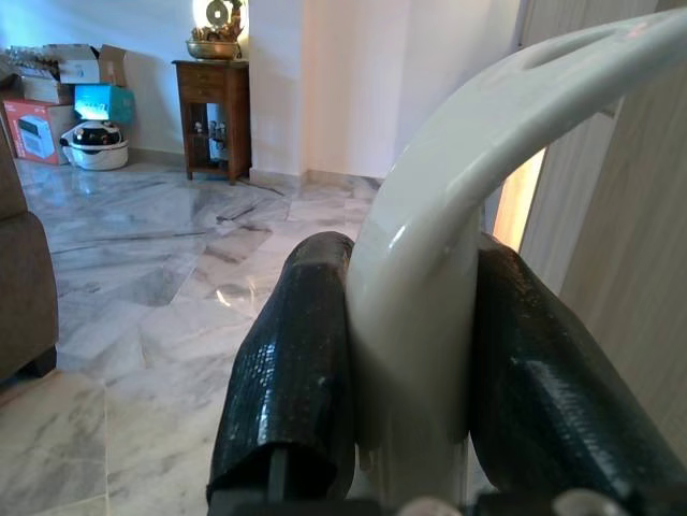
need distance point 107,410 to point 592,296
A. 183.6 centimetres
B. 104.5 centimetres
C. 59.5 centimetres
B.
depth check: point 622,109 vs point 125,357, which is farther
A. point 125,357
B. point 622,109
A.
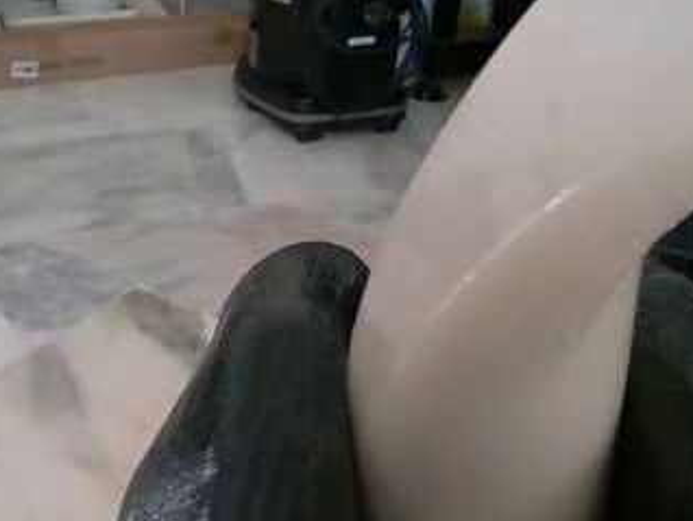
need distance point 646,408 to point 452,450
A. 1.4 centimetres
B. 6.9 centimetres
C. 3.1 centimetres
A.
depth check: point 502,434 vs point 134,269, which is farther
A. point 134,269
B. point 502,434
A.
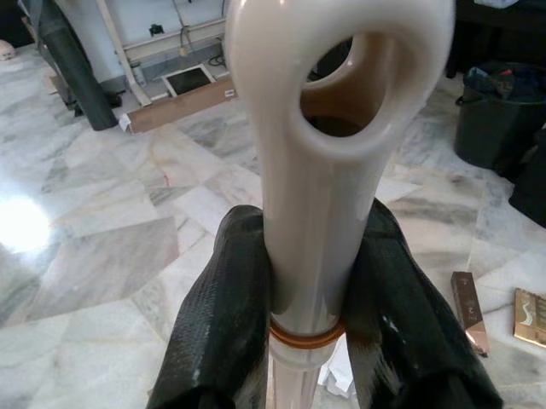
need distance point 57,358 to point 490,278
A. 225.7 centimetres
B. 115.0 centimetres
B.
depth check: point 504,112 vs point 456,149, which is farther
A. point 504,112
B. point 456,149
B.
